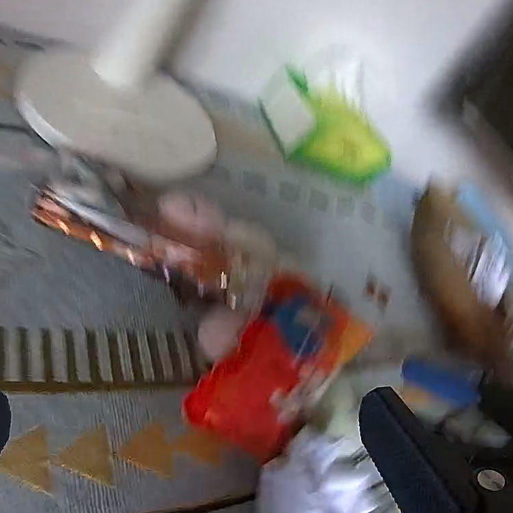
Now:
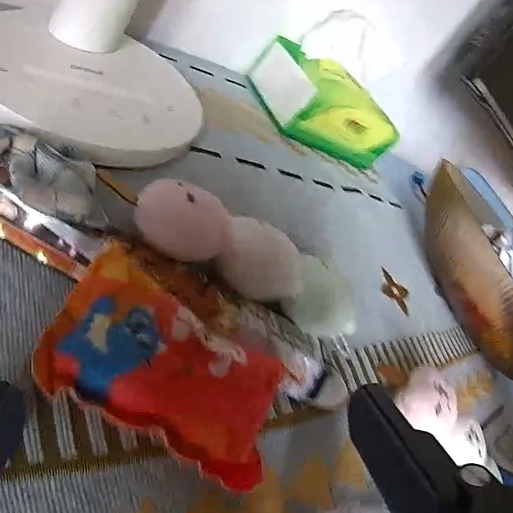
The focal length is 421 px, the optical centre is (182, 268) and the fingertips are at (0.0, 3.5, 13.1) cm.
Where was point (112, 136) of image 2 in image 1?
[143, 158]
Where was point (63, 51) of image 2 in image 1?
[105, 88]
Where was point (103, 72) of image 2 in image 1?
[136, 106]
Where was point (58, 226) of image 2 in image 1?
[106, 224]
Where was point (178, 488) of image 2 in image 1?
[181, 411]
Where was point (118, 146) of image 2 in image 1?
[148, 165]
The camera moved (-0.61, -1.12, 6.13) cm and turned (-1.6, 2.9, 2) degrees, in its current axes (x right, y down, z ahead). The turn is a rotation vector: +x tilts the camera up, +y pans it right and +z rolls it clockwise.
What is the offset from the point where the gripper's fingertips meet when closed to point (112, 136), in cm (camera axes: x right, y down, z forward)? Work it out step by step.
Same point in image 1: (143, 158)
Lens distortion: too large to triangulate
Depth by eye ≈ 19.1 cm
Right of the camera ≈ -3.3 cm
Down from the camera ≈ -6.3 cm
Offset = (right, down, depth) - fingertips = (-3.3, -6.3, 19.1) - (0.0, 3.5, 13.1) = (-3.3, -9.8, 6.0) cm
Between the fingers? no
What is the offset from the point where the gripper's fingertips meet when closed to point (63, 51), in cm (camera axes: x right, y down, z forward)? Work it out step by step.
Same point in image 1: (105, 88)
Lens distortion: too large to triangulate
Depth by eye ≈ 21.7 cm
Right of the camera ≈ -7.0 cm
Down from the camera ≈ -12.8 cm
Offset = (right, down, depth) - fingertips = (-7.0, -12.8, 21.7) - (0.0, 3.5, 13.1) = (-7.0, -16.3, 8.6) cm
Between the fingers? no
